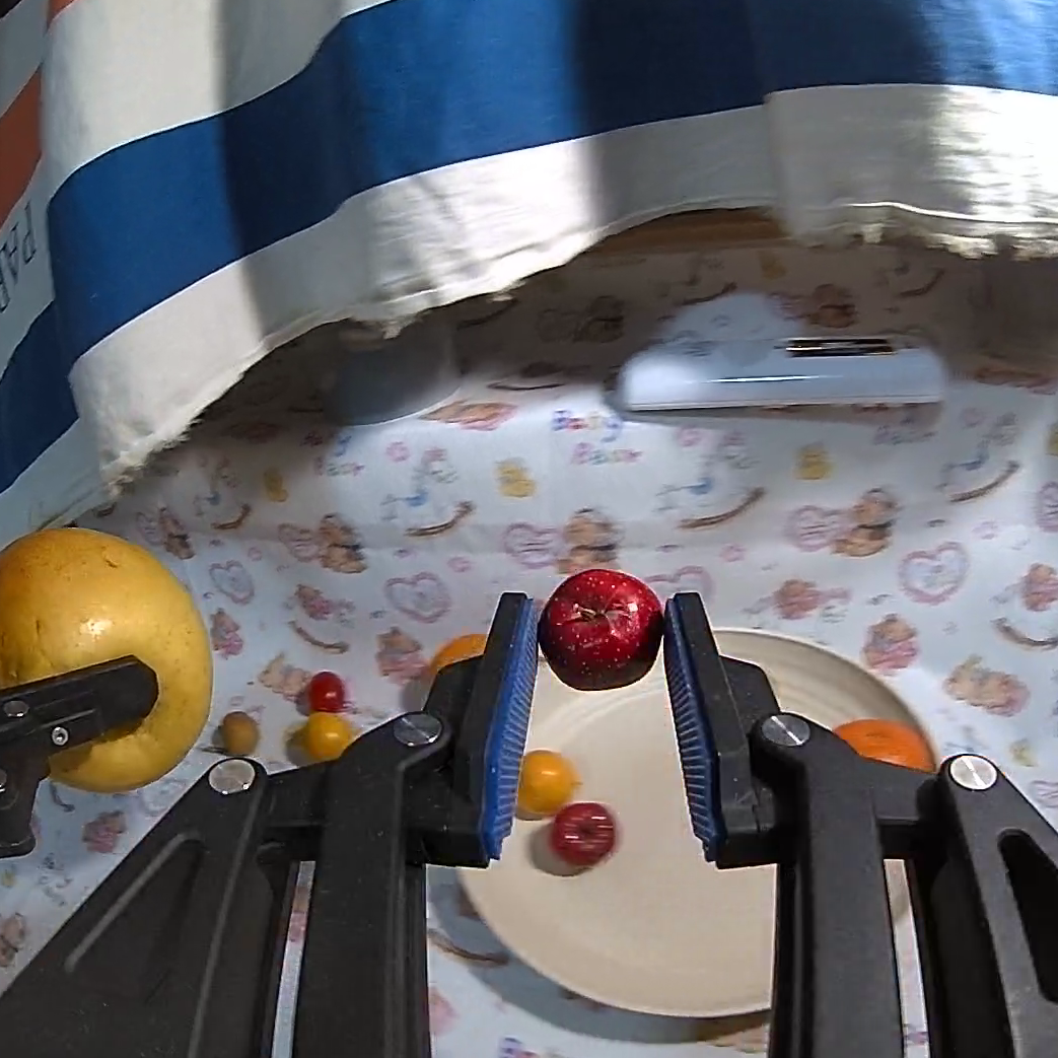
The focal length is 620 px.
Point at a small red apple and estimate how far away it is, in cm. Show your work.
Pixel: (602, 627)
Edge pixels: (601, 569), (601, 691)
Apparent span = 691 - 569 = 122 px
True span ≈ 2.5 cm
Depth = focal length * true span / apparent span = 620 * 2.5 / 122 = 12.7 cm
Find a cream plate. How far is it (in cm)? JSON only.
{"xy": [650, 931], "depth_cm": 17.3}
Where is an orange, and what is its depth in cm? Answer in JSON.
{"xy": [883, 743], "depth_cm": 19.7}
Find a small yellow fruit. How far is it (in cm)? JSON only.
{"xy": [546, 781], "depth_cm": 22.1}
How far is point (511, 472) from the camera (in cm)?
27.6
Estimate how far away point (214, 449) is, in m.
0.30
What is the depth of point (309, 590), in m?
0.32
